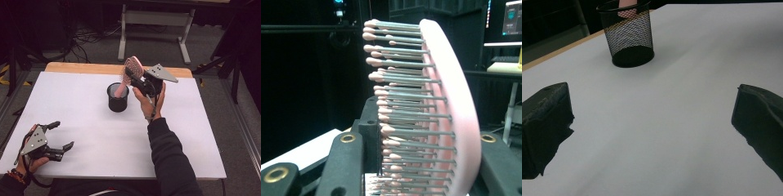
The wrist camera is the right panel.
In this picture, how far from the camera is point (591, 156)? Roughly is fine. Spell it out. Answer: seventeen centimetres
Depth ordering question: point (765, 46) in front of point (698, 117) relative to the camera? Answer: no
How much farther away does point (570, 18) sit than point (604, 162)? Roughly is fine. Spell it out. Answer: one hundred forty-nine centimetres
Can you tell how far point (620, 110) is from the camera? Roughly is fine. Spell it out. Answer: twenty-three centimetres
